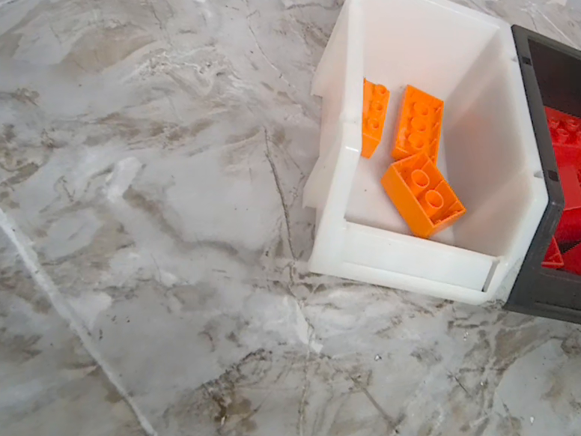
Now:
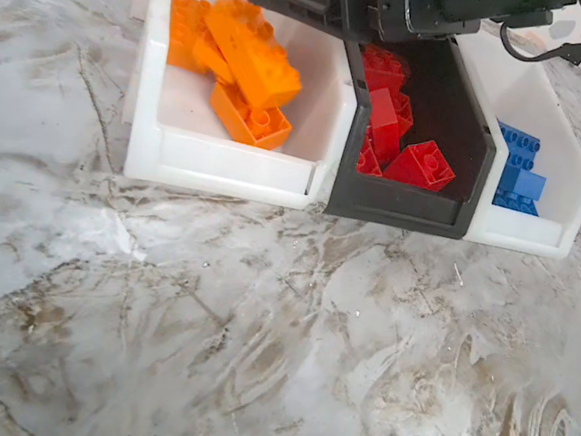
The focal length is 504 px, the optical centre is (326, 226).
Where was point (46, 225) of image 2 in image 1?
[237, 313]
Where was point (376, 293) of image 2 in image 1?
[553, 396]
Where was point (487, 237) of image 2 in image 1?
out of view
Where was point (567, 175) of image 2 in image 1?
out of view
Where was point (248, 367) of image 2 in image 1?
out of view
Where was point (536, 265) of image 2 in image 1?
out of view
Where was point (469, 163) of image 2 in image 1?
out of view
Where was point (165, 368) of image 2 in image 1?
out of view
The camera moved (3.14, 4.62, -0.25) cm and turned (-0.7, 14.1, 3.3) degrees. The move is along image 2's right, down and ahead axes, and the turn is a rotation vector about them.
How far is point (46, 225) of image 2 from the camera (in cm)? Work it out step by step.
Match in image 1: (237, 313)
Lens distortion: small, but non-square pixels can throw off triangulation
Estimated depth ≈ 25.5 cm
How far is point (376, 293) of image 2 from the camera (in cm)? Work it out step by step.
Match in image 1: (553, 396)
Lens distortion: small, but non-square pixels can throw off triangulation
Estimated depth ≈ 34.7 cm
